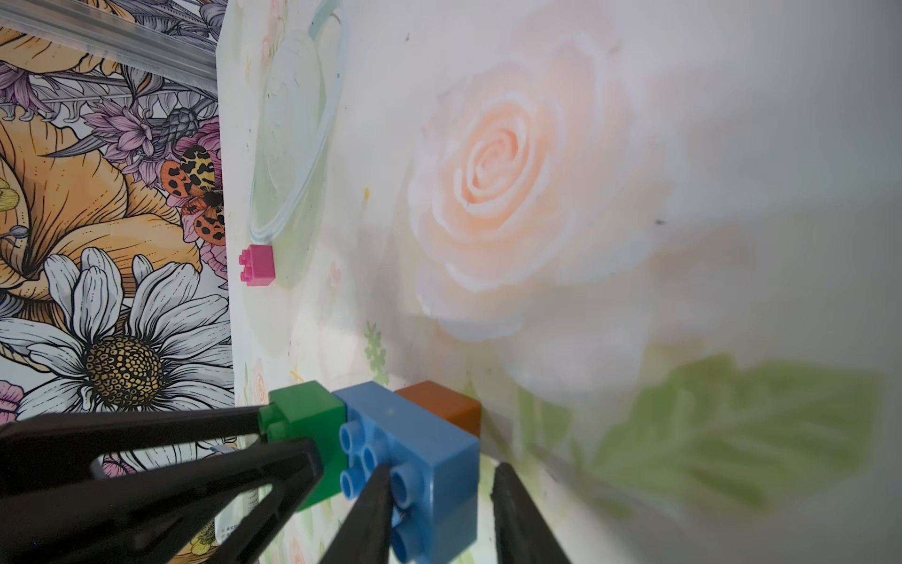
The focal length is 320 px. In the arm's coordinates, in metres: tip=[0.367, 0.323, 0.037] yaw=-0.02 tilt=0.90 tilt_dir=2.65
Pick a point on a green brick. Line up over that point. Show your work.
Green brick: at (302, 414)
Spot straight below the gripper: (444, 475)
Gap right in the image ~ -0.051 m
Gap up in the image ~ 0.007 m
Image right, in the arm's axes = (cos(yaw), sin(yaw)) = (cos(-0.02), sin(-0.02)) = (1.000, -0.020)
Image up, in the arm's axes = (-sin(yaw), cos(yaw)) = (0.020, 1.000)
Move = gap right * image right + gap up * image up = -0.051 * (1.000, -0.020) + 0.007 * (0.020, 1.000) = (-0.051, 0.008) m
New position = tip + move = (0.367, 0.323) + (-0.051, 0.008) = (0.316, 0.331) m
Length of the move = sqrt((-0.051)**2 + 0.008**2) = 0.052 m
Lined up before the move (within 0.02 m)? 0.052 >= 0.02, so no
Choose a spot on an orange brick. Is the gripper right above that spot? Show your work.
Orange brick: at (439, 400)
Spot straight below the gripper: (444, 475)
Gap right in the image ~ -0.025 m
Gap up in the image ~ 0.008 m
Image right, in the arm's axes = (cos(yaw), sin(yaw)) = (cos(-0.02), sin(-0.02)) = (1.000, -0.020)
Image up, in the arm's axes = (-sin(yaw), cos(yaw)) = (0.020, 1.000)
Move = gap right * image right + gap up * image up = -0.025 * (1.000, -0.020) + 0.008 * (0.020, 1.000) = (-0.025, 0.009) m
New position = tip + move = (0.367, 0.323) + (-0.025, 0.009) = (0.342, 0.332) m
Length of the move = sqrt((-0.025)**2 + 0.009**2) = 0.027 m
Lined up (within 0.02 m)? 0.027 >= 0.02, so no
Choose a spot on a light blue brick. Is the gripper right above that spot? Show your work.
Light blue brick: at (390, 431)
Spot straight below the gripper: (444, 475)
Gap right in the image ~ -0.016 m
Gap up in the image ~ 0.010 m
Image right, in the arm's axes = (cos(yaw), sin(yaw)) = (cos(-0.02), sin(-0.02)) = (1.000, -0.020)
Image up, in the arm's axes = (-sin(yaw), cos(yaw)) = (0.020, 1.000)
Move = gap right * image right + gap up * image up = -0.016 * (1.000, -0.020) + 0.010 * (0.020, 1.000) = (-0.016, 0.010) m
New position = tip + move = (0.367, 0.323) + (-0.016, 0.010) = (0.351, 0.333) m
Length of the move = sqrt((-0.016)**2 + 0.010**2) = 0.019 m
Lined up (within 0.02 m)? 0.019 < 0.02, so yes
